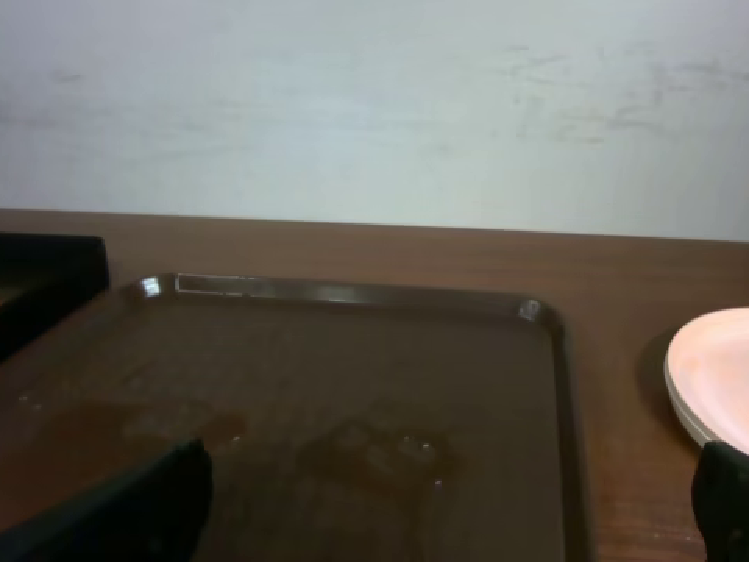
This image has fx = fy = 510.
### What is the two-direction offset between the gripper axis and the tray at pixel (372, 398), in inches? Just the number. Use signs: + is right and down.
(-2, 6)

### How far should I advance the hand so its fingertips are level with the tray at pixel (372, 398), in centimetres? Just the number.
22

